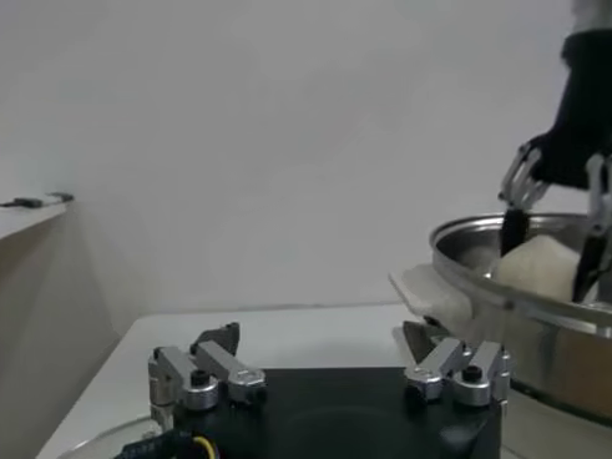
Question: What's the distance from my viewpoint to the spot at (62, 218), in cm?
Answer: 68.2 centimeters or so.

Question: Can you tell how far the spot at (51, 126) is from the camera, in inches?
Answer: The spot at (51, 126) sits about 25.4 inches away.

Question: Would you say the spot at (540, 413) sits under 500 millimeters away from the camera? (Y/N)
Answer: Y

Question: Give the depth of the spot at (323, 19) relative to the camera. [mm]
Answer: Roughly 635 millimeters.

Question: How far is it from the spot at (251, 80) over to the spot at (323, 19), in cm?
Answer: It comes to 14.5 centimeters.

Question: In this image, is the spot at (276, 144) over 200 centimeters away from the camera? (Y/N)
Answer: N

